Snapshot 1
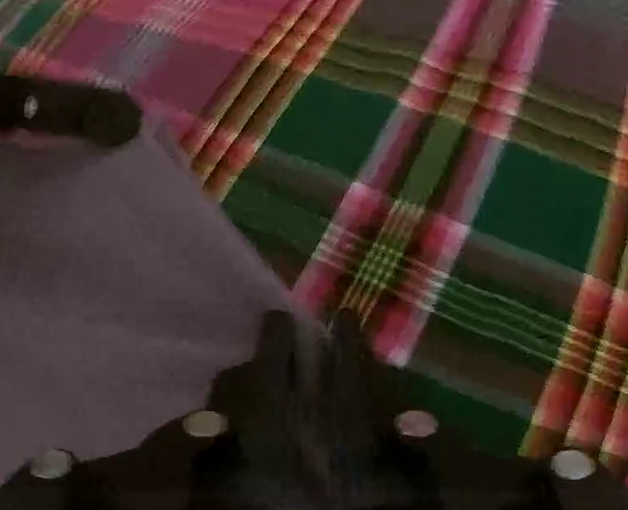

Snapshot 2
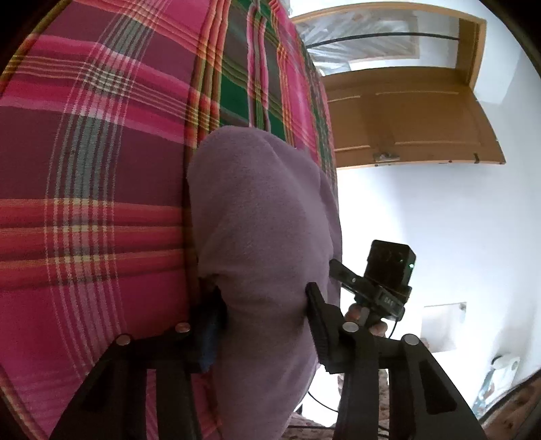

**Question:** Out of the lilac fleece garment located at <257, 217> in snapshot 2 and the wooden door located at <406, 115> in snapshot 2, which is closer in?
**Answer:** The lilac fleece garment is nearer the lens.

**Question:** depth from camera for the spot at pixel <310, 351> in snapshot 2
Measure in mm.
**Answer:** 115 mm, roughly.

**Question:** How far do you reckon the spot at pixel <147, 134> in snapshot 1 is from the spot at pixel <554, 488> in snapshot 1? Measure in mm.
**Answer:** About 161 mm.

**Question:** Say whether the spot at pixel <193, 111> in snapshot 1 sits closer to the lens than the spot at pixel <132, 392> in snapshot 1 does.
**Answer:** No.

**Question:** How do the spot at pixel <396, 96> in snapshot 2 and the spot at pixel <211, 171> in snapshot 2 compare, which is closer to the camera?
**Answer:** The closer one is the spot at pixel <211, 171> in snapshot 2.

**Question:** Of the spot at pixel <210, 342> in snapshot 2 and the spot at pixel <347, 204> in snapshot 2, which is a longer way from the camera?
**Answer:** The more distant is the spot at pixel <347, 204> in snapshot 2.

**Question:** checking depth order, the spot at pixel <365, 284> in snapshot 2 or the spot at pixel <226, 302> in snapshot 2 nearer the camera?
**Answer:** Pretty sure it's the spot at pixel <226, 302> in snapshot 2.

